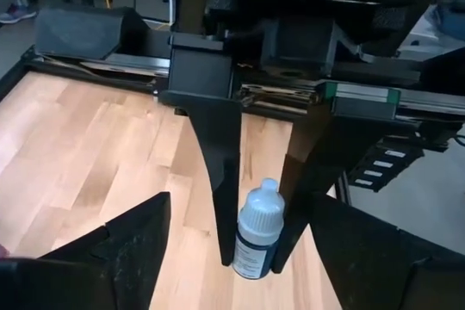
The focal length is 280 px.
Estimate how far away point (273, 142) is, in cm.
62.8
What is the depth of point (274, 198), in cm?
10.8
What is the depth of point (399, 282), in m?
0.06
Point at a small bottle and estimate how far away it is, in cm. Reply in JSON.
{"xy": [262, 212], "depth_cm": 10.7}
